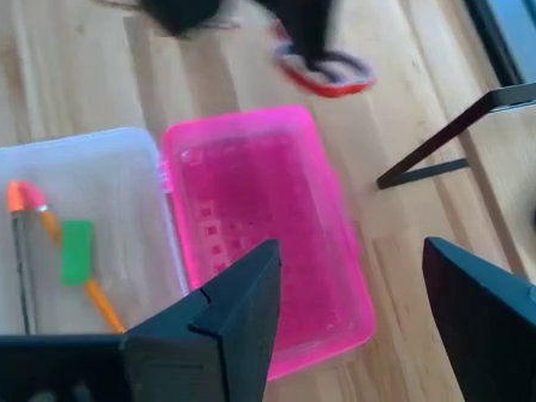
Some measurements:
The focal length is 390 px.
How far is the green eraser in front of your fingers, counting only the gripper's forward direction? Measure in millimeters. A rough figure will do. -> 174 millimeters
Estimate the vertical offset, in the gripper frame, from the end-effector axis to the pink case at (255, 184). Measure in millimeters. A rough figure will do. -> 67 millimeters down
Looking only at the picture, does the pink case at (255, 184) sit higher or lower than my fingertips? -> higher
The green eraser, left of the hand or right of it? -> left
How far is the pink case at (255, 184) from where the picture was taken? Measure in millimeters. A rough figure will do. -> 359 millimeters
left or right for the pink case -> left
